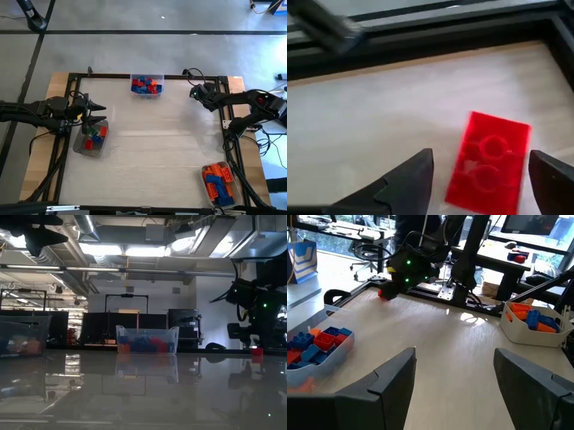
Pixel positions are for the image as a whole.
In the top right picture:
Question: open gripper how much for the red block seen at <488, 165>? Use cm. Round it. Say it as you would aloud.
Answer: three centimetres

Question: Range to the red block seen at <488, 165>? Use cm. Round it. Say it as you would aloud.
Answer: eleven centimetres

Question: Please tell me how long the red block seen at <488, 165> is. Use cm. Round it. Say it as you would aloud.
Answer: five centimetres

